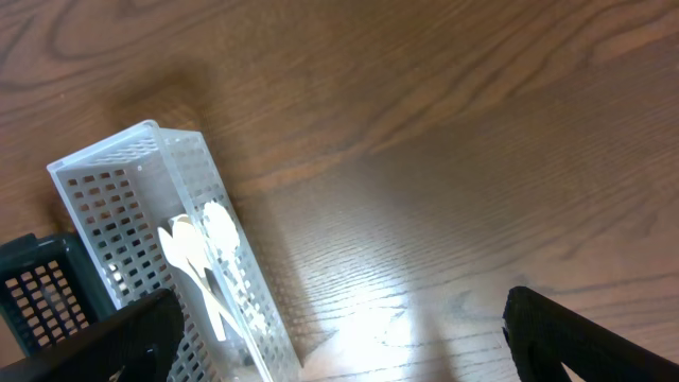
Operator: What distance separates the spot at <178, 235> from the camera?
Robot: 15.3 in
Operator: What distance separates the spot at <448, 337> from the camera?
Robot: 15.4 in
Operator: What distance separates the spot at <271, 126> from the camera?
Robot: 14.7 in
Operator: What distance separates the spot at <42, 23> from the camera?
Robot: 15.3 in
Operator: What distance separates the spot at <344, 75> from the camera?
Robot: 13.9 in
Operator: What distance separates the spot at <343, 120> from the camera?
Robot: 14.2 in
